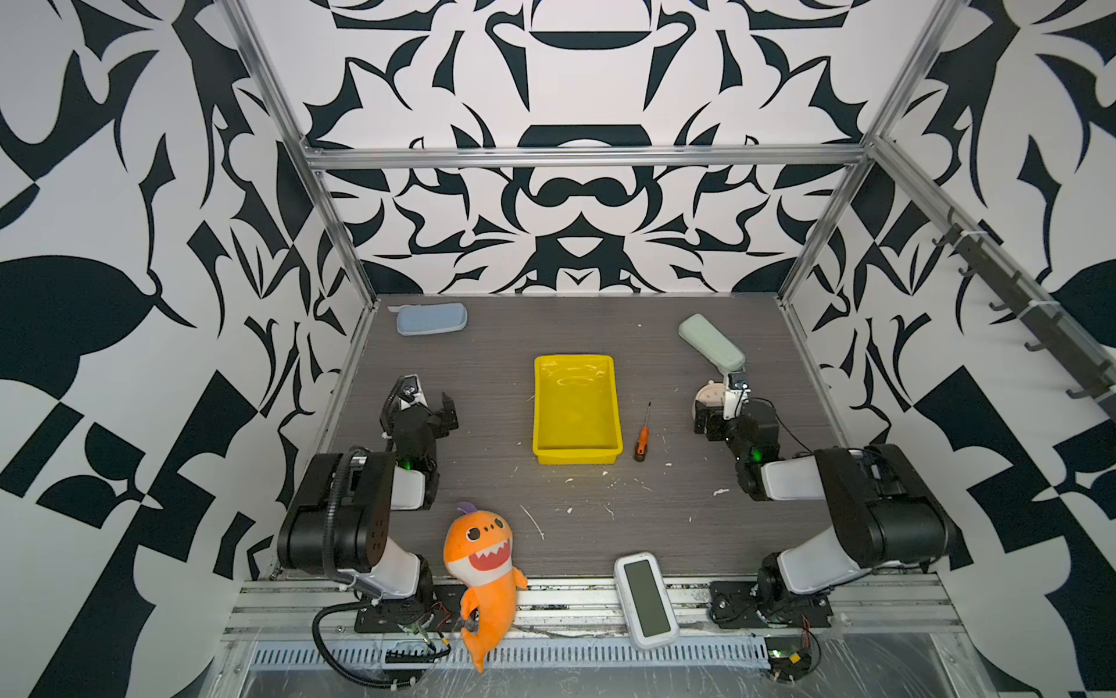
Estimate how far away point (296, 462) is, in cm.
95.1
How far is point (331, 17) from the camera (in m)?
0.770
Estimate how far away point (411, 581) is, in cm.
63.9
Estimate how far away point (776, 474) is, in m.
0.667
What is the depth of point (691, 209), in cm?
108.3
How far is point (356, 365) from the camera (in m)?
1.139
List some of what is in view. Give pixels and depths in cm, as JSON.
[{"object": "yellow plastic bin", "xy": [576, 420], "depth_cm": 99.2}, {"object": "orange shark plush toy", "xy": [478, 545], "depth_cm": 74.2}]
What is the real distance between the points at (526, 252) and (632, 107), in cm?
43.5
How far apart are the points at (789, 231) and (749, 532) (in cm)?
74.7
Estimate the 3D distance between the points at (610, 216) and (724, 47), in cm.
41.1
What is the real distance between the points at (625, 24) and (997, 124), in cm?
62.6
